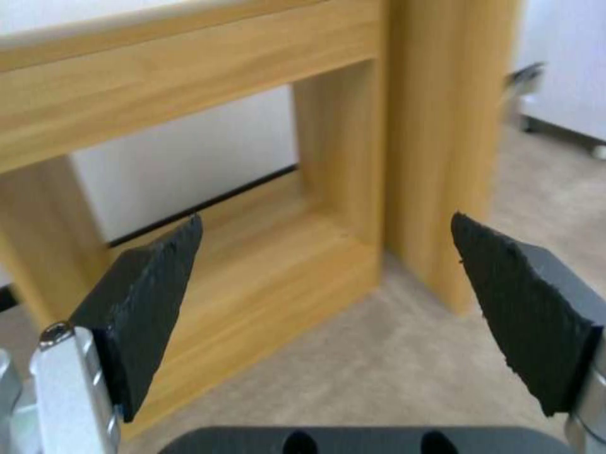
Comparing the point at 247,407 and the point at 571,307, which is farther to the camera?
the point at 247,407

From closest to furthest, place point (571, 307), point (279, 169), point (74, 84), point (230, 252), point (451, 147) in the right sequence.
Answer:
point (571, 307) → point (74, 84) → point (451, 147) → point (230, 252) → point (279, 169)

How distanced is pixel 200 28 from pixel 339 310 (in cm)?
49.5

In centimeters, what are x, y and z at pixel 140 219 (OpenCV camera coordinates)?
(-49.7, -1.3, 92.6)

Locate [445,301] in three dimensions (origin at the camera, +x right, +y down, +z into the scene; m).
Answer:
(0.304, 0.122, 0.649)

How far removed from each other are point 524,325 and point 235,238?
703 mm

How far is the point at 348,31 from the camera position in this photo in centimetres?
46.4

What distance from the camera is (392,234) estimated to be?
2.496 ft

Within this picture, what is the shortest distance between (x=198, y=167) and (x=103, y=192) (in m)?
0.263

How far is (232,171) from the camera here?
1.002 metres

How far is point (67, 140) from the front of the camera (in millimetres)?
353

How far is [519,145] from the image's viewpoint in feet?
3.625

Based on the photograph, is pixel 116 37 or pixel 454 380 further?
pixel 454 380

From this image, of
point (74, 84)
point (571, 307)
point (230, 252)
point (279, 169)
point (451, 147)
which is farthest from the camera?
point (279, 169)

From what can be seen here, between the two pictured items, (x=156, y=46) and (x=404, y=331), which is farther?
(x=404, y=331)

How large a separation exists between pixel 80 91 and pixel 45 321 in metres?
0.242

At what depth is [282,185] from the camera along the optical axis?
2.962 ft

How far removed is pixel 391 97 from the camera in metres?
0.642

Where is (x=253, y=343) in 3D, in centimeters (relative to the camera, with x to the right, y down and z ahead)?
(-10.0, 17.8, 61.0)

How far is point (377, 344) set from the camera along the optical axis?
618 millimetres

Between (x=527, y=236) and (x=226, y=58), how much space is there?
0.795 meters

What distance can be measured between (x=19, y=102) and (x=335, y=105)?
0.509 metres

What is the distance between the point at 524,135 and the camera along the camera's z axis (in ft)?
3.784
